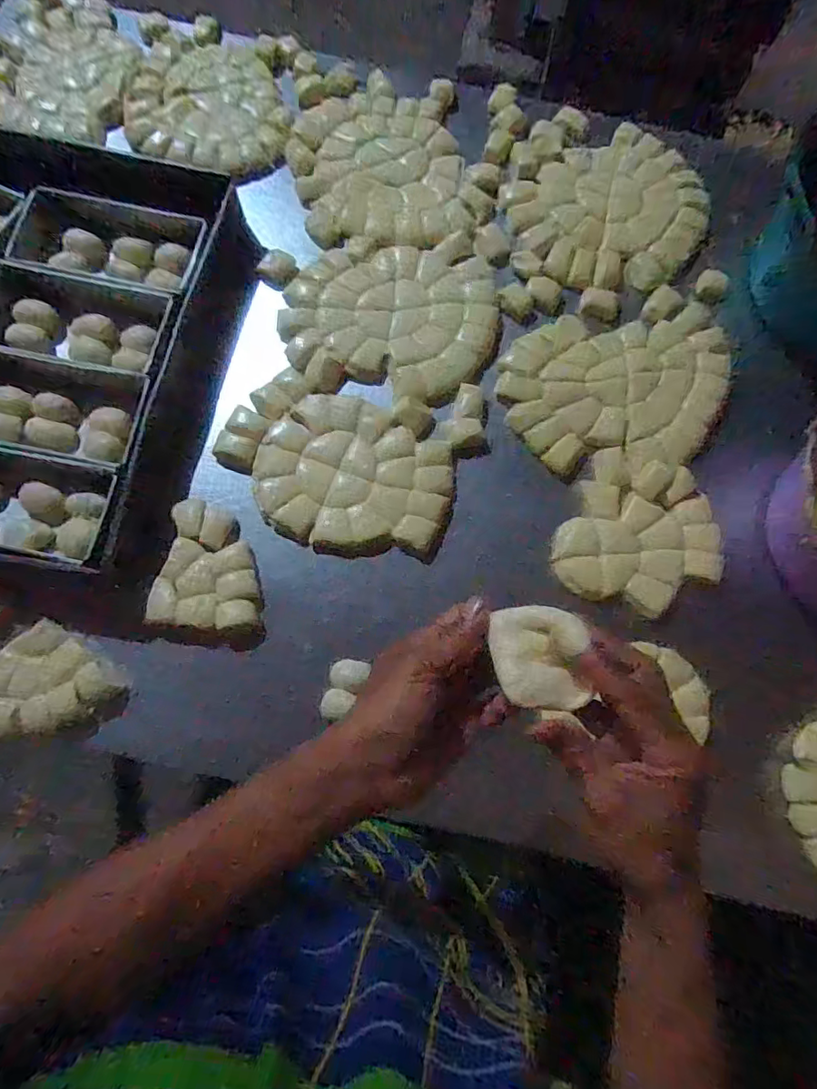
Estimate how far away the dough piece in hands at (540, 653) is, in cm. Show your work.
Endpoints: (540, 606), (540, 711)
Actual span ≈ 6.3 cm
Span in the image = 711 − 606 = 105 px
Focal length ≈ 540 px
Distance from the camera = focal length × actual span ÷ span in the image = 540 × 6.3 ÷ 105 = 32.4 cm
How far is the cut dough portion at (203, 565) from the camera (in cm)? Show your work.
Endpoints: (201, 500), (202, 632)
Actual span ≈ 13.2 cm
Span in the image = √((202 − 201)² + (632 − 500)²) = 132 px
Distance from the camera = focal length × actual span ÷ span in the image = 540 × 13.2 ÷ 132 = 54.0 cm
